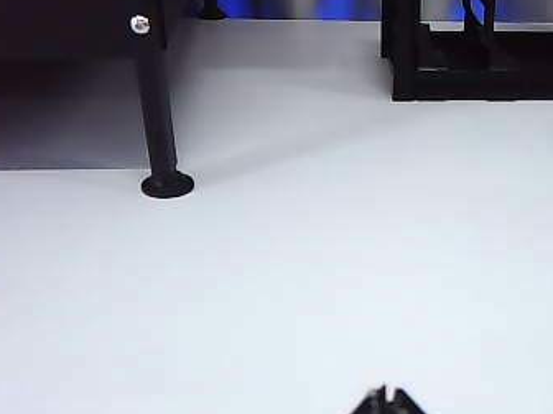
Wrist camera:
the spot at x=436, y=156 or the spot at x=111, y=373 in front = spot at x=111, y=373
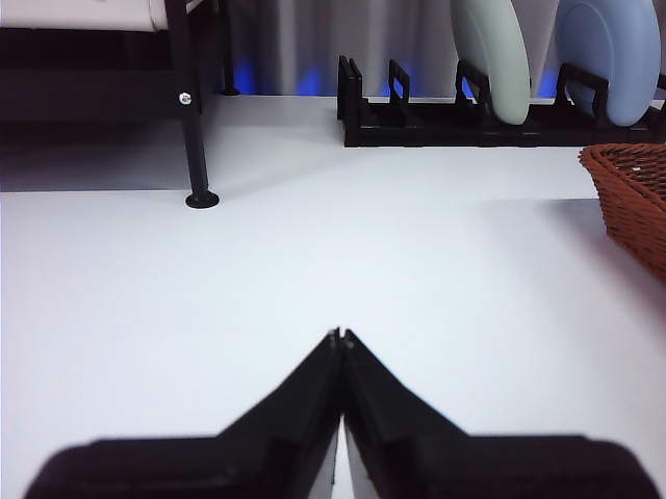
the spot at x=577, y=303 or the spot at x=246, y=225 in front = spot at x=577, y=303
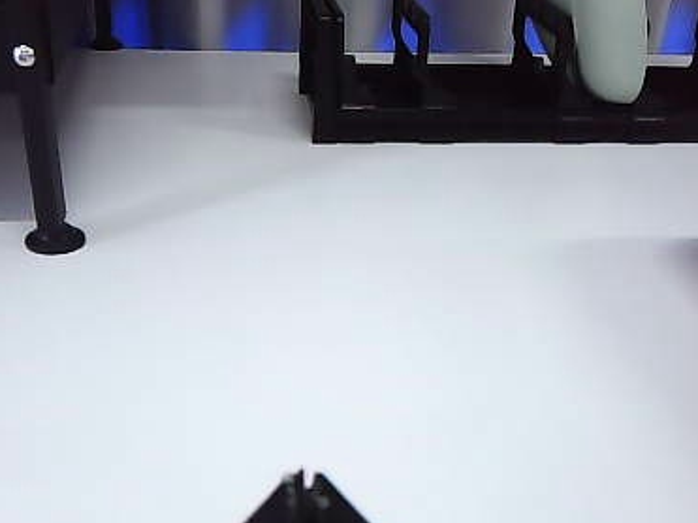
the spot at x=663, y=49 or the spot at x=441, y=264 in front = spot at x=441, y=264
